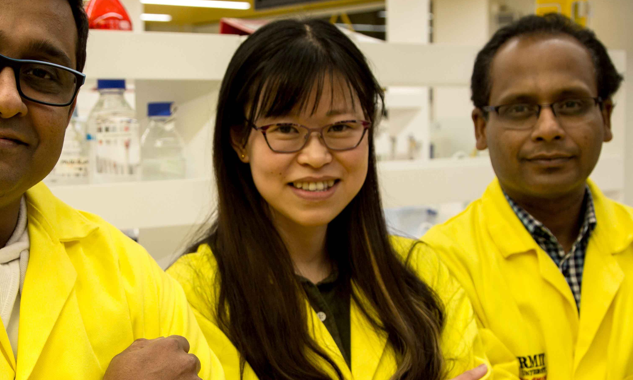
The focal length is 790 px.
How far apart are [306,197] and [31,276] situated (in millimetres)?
574

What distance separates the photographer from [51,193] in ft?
4.23

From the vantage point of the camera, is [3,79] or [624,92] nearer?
[3,79]

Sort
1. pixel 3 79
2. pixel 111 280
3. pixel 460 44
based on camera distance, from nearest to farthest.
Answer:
pixel 3 79
pixel 111 280
pixel 460 44

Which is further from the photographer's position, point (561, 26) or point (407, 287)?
point (561, 26)

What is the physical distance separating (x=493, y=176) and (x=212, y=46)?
1100mm

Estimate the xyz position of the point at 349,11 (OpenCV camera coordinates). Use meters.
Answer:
(0.44, -2.50, 11.31)

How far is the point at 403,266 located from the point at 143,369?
2.42ft

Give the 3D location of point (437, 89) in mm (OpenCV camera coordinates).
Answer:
(625, -526, 4246)

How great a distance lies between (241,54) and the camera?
1572 mm

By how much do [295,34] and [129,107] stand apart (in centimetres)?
73

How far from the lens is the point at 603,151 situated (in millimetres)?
3060

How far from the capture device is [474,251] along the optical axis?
186cm

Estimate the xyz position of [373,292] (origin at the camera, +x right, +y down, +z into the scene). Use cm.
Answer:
(11, 21, 159)

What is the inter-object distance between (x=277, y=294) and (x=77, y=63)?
1.87 feet

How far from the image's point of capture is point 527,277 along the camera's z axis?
184 cm

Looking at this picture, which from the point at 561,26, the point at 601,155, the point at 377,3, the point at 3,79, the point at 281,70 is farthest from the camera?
the point at 377,3

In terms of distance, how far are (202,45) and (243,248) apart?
2.60ft

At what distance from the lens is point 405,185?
8.16 ft

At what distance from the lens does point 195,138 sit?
227cm

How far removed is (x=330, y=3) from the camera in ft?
34.8

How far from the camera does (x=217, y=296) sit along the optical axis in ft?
4.89
